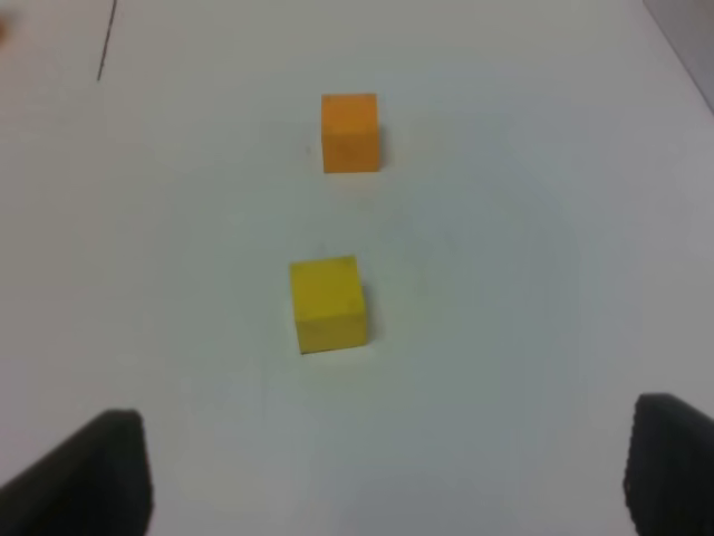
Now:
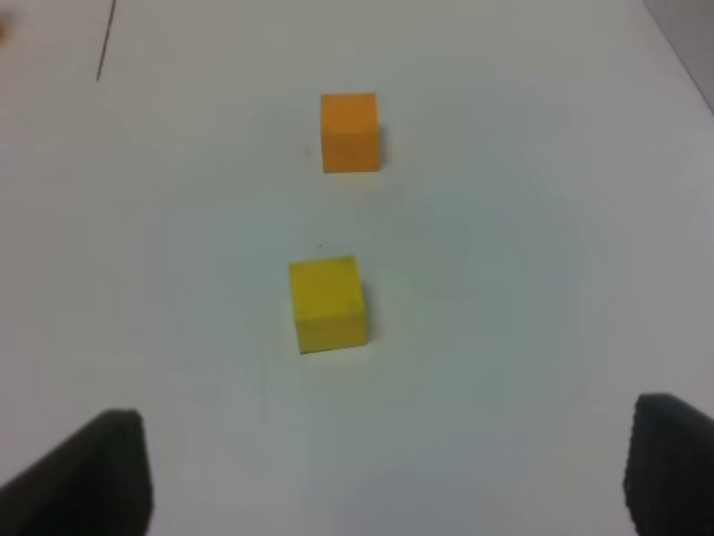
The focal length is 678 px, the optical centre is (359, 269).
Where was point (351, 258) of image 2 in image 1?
[353, 258]
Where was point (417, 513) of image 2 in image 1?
[418, 513]
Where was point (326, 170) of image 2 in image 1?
[326, 170]
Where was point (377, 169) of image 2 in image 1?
[378, 169]
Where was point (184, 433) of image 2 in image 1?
[184, 434]
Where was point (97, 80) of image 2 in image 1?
[98, 81]
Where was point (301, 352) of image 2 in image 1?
[302, 352]
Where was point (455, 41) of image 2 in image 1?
[456, 42]
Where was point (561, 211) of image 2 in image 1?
[562, 212]
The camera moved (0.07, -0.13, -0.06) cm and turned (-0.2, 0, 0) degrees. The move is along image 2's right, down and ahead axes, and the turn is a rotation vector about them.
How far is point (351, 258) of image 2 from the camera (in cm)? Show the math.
In image 1: (353, 258)
Lens distortion: small
Corrected for the turn = (353, 258) rotated by (0.2, 0, 0) degrees = (353, 256)
Disparity in x = 353 − 351 = 2 px, too small to triangulate
Depth ≈ 40.1 cm
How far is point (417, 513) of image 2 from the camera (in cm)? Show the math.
In image 1: (418, 513)
Lens distortion: small
Corrected for the turn = (418, 513) rotated by (0.2, 0, 0) degrees = (418, 510)
Disparity in y = 510 − 513 = -3 px, too small to triangulate
Depth ≈ 35.0 cm
